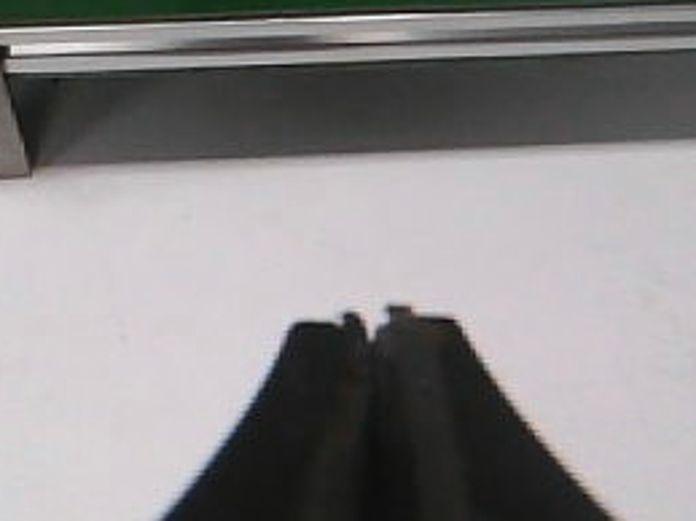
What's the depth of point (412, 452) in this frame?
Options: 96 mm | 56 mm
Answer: 96 mm
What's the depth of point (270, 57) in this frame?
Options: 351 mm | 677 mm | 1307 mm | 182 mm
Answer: 351 mm
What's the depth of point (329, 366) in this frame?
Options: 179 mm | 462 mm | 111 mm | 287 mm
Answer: 111 mm
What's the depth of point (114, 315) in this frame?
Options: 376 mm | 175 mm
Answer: 376 mm
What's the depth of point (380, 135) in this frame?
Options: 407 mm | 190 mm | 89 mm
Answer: 407 mm
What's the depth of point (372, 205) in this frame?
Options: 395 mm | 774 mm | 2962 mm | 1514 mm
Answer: 395 mm
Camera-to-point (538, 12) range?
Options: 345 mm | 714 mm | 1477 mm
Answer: 345 mm
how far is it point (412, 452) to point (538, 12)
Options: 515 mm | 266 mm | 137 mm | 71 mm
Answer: 266 mm
